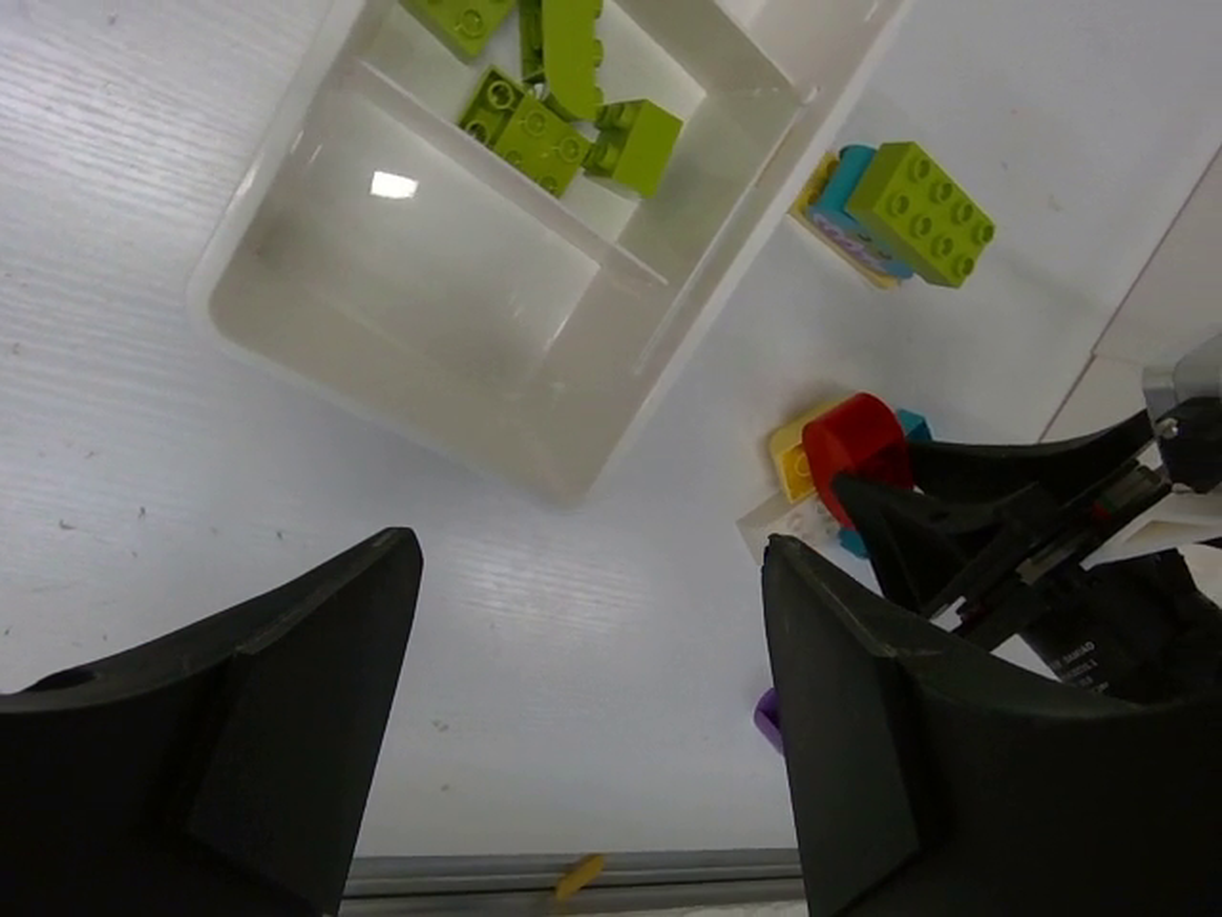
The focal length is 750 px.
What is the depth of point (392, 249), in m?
0.297
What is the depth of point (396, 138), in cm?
28.3
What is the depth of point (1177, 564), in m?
0.261
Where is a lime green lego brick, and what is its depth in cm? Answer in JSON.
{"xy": [905, 199], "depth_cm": 30.3}
